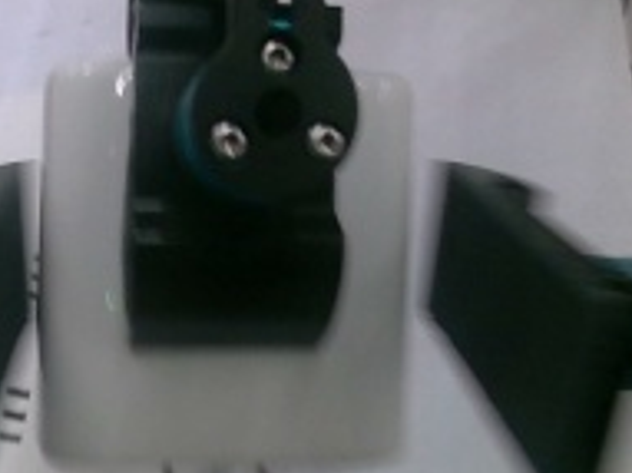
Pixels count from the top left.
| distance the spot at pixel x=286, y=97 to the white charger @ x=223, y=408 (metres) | 0.035 |
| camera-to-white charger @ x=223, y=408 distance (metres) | 0.081 |
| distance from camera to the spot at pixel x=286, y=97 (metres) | 0.070 |
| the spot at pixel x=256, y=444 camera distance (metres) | 0.082 |
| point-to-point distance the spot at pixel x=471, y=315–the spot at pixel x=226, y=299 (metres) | 0.032 |
